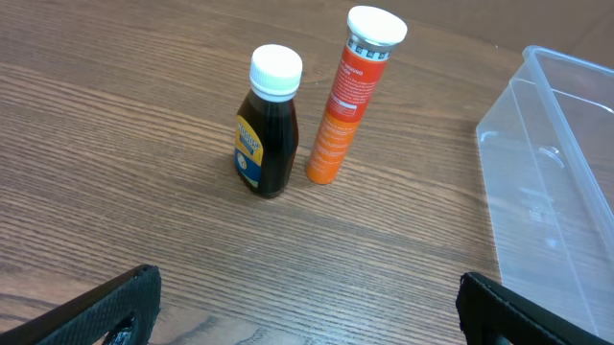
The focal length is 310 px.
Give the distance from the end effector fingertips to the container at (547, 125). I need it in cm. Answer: approximately 24.4 centimeters
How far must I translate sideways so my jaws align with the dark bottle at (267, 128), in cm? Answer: left 2.5 centimeters
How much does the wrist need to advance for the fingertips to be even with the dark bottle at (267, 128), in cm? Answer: approximately 12.0 centimeters
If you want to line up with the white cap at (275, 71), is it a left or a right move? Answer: left
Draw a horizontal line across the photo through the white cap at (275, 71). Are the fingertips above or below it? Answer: below
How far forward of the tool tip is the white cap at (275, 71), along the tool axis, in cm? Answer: approximately 10.9 centimeters
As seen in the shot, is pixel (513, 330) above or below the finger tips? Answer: below
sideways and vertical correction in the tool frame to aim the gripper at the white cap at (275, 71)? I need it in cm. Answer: left 1.7 centimeters, up 4.7 centimeters
